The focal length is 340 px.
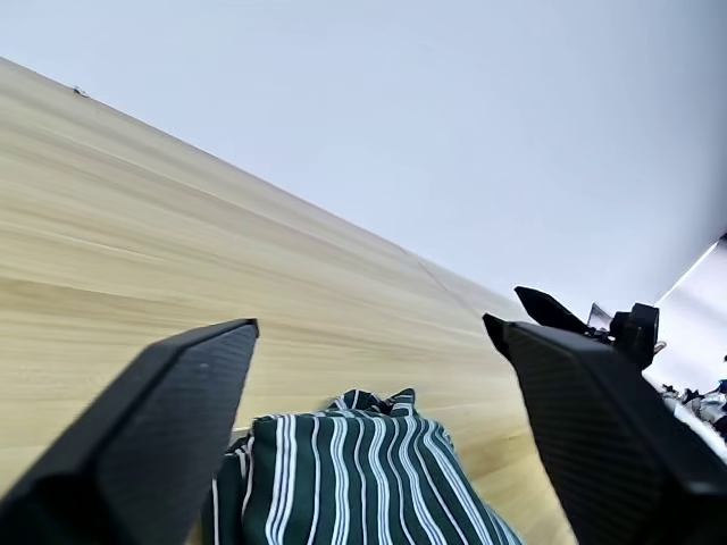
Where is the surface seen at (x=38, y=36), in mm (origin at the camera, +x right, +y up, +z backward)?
(-473, 368, -473)

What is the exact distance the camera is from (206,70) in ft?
1.952

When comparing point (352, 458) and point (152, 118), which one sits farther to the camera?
point (152, 118)

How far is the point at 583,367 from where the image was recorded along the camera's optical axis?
63 millimetres

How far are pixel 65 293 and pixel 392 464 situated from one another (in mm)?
274

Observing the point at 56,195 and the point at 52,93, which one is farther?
the point at 52,93

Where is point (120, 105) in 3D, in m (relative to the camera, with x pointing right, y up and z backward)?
(-0.416, 0.317, -0.576)

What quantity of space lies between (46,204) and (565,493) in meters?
0.436

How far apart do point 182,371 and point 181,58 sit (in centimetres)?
70.0

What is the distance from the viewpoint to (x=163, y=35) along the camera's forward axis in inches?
21.06

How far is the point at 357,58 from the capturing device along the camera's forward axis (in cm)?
69.8

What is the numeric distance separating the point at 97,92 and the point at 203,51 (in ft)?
0.597

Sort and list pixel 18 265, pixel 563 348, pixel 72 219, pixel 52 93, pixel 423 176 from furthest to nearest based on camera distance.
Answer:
pixel 423 176
pixel 52 93
pixel 72 219
pixel 18 265
pixel 563 348

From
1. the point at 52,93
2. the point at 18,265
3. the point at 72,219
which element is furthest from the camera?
the point at 52,93

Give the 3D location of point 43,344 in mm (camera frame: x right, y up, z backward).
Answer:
(-200, -31, -211)

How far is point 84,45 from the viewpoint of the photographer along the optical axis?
1.644 ft

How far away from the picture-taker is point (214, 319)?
12.67 inches

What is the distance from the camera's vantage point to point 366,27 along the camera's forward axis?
0.668m

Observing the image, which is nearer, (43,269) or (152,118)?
(43,269)

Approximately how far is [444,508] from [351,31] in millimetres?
783

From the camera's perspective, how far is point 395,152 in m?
0.853

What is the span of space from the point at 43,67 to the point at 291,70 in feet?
1.253

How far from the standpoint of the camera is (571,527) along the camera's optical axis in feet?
0.215
